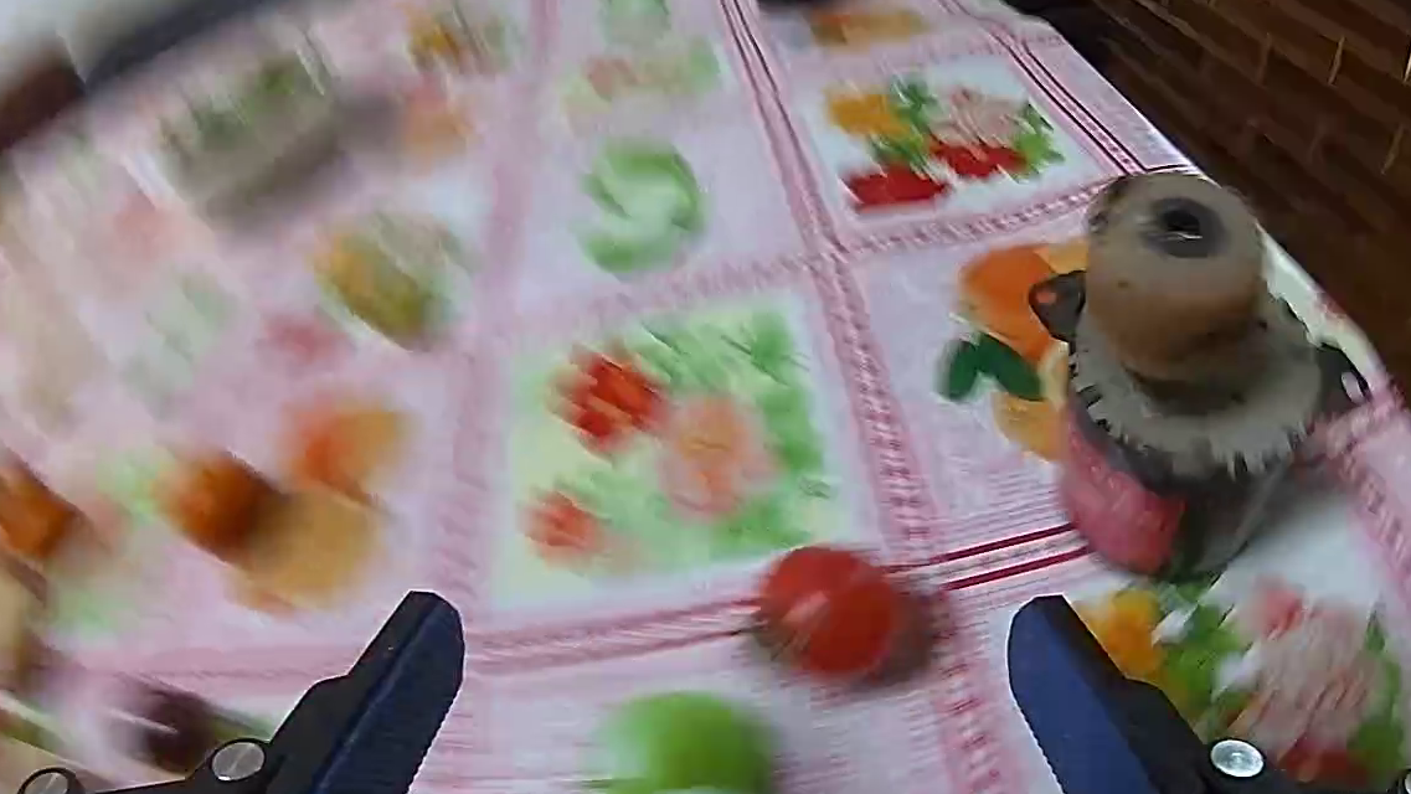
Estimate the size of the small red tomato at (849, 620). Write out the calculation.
True span ≈ 3.3 cm
Opposite edges: (766, 579), (903, 648)
Span in the image = sqrt((903 - 766)^2 + (648 - 579)^2) = 153 px
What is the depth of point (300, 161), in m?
0.387
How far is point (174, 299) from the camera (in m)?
0.318
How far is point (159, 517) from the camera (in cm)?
22.4
